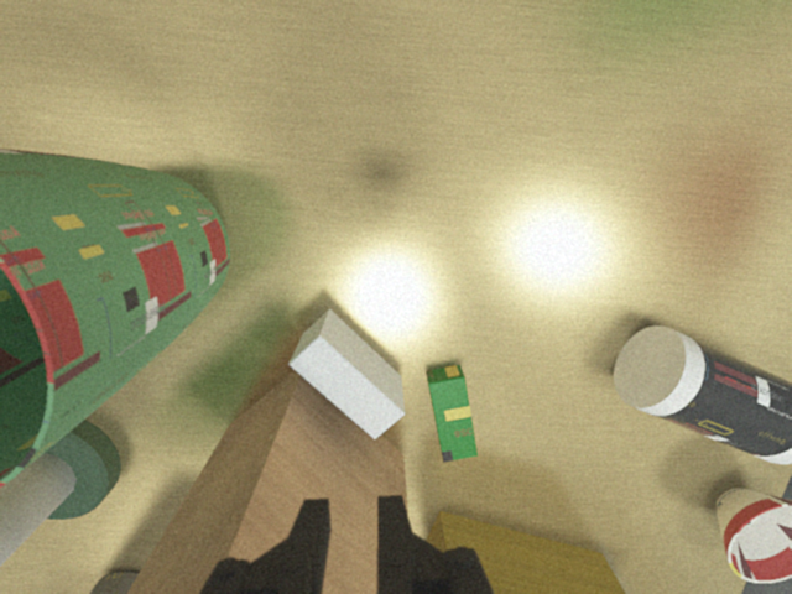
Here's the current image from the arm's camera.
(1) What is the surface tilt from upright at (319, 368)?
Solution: 90°
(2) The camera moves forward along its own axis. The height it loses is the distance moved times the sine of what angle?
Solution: 73°
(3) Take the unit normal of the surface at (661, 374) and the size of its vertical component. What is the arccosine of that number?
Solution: 90°
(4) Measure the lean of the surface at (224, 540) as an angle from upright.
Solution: 0°
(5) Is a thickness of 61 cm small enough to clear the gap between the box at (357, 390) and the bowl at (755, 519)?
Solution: no
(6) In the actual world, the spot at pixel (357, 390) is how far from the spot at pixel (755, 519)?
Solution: 39 cm
